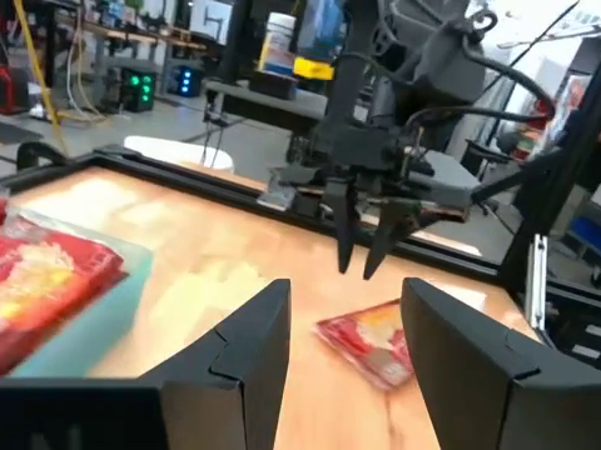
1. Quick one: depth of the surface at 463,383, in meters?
The depth is 0.069 meters.
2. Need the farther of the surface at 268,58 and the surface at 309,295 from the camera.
The surface at 268,58.
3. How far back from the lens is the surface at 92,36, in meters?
Somewhere near 4.286 meters.
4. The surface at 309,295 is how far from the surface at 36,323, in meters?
About 0.292 meters.
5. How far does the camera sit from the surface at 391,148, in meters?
Looks like 0.349 meters.
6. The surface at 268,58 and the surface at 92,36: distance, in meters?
Best guess: 4.026 meters.
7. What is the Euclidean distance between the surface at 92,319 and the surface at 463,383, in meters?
Looks like 0.277 meters.
